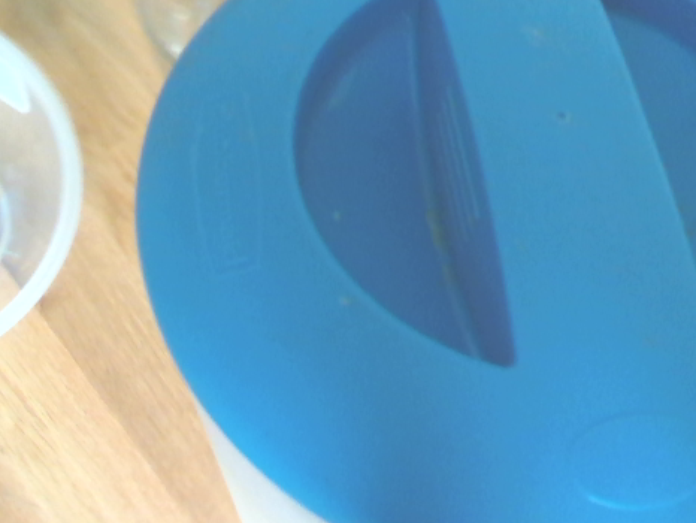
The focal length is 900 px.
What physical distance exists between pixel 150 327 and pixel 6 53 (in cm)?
14.5

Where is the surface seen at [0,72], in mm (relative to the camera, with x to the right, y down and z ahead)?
(-149, -81, 390)

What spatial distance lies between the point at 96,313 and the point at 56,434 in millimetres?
60

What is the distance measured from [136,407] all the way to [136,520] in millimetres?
52

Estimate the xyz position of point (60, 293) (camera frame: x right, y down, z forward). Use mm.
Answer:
(-141, 16, 444)

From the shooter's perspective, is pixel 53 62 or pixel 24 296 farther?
pixel 53 62

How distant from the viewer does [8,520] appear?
0.42 metres

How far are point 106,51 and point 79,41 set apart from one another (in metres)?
0.01

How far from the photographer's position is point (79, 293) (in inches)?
17.50

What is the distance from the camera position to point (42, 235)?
0.39m

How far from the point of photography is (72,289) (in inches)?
17.51

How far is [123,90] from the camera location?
465mm

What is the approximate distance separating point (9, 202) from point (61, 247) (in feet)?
0.30

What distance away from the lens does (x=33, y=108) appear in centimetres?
38.6

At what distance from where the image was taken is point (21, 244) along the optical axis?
0.43 metres

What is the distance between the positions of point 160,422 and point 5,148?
150 mm

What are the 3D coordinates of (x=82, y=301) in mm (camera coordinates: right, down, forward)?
(-130, 19, 444)

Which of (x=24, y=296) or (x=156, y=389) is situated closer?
(x=24, y=296)

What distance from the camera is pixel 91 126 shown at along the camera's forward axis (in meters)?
0.46

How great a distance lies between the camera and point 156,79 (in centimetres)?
46.9
